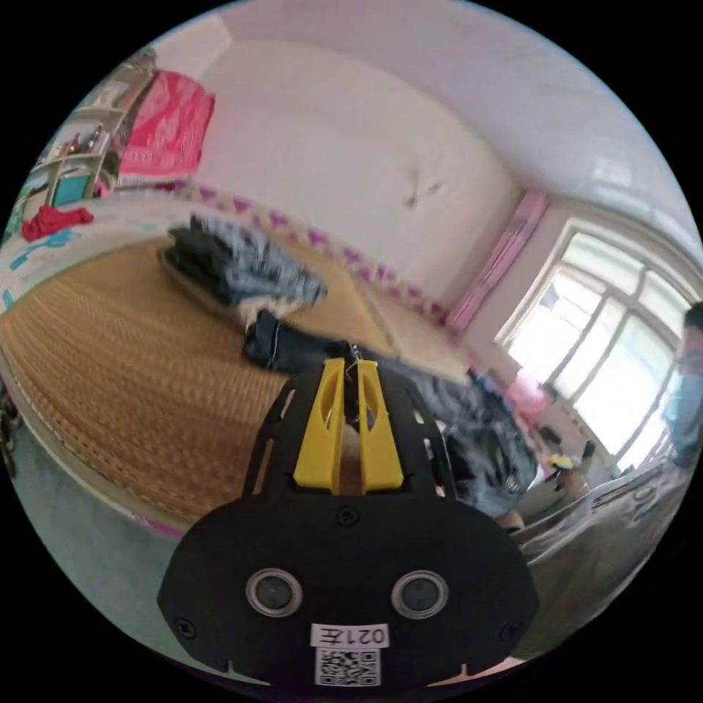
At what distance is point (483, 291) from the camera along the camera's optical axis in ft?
10.192

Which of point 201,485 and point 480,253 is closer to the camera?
point 201,485

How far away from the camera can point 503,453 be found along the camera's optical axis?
0.832 meters

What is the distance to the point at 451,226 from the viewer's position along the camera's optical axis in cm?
280.7

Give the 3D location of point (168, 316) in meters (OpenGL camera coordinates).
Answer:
(-0.534, 0.122, -0.449)

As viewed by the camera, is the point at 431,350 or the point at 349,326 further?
the point at 431,350

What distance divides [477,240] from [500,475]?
3842 mm

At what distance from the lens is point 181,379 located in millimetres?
351

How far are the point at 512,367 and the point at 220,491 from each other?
3.525 meters

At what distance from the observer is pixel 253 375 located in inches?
18.92

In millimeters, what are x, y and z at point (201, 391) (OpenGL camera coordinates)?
(-320, -69, -365)

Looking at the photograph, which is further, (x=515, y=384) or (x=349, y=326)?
(x=515, y=384)

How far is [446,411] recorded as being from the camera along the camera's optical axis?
859 mm

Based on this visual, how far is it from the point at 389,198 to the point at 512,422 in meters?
3.154

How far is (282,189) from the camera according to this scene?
214.5 cm

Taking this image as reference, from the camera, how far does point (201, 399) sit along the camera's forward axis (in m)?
0.351

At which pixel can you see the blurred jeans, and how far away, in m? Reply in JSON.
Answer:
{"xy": [475, 432], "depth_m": 0.848}

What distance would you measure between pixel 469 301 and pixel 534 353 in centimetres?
141.6
